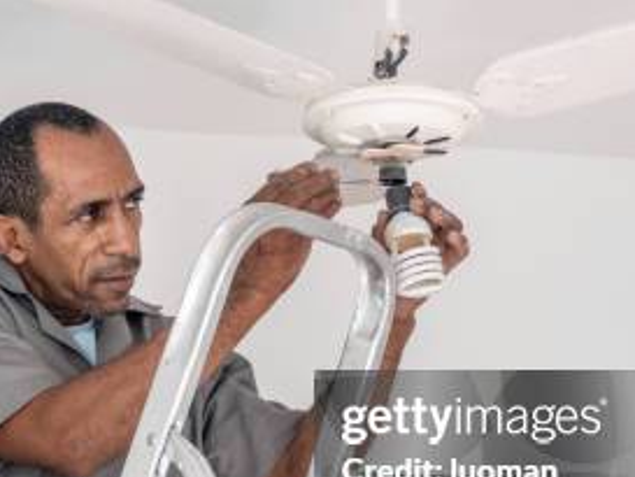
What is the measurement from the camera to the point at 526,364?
9.48 feet

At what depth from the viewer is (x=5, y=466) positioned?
1502mm

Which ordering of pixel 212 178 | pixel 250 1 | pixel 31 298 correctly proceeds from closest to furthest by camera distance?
pixel 31 298 < pixel 250 1 < pixel 212 178

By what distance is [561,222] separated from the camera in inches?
117

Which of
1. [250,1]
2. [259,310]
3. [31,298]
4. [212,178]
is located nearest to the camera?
[259,310]

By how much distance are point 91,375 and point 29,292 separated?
11.8 inches

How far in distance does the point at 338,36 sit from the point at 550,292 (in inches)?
28.5

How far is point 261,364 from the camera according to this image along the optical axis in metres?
2.74

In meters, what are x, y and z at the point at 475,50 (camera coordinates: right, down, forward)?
(0.23, -0.27, 2.50)

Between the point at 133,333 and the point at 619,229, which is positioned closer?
the point at 133,333

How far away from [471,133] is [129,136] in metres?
1.17

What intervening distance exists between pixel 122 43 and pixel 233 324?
1187 mm

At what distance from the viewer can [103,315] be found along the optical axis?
5.48 feet

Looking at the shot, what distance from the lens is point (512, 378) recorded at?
9.42 feet

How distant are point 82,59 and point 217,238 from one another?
1.31 metres

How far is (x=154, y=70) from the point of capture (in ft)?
8.43

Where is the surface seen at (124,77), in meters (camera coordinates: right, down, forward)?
(-0.29, -0.24, 2.59)

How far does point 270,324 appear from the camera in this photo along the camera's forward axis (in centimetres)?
277

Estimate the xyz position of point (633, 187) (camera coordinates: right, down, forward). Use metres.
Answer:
(0.54, -0.09, 3.01)

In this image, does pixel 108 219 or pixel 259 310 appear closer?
pixel 259 310

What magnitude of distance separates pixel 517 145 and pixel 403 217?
1475 mm

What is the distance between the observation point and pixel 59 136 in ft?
5.47
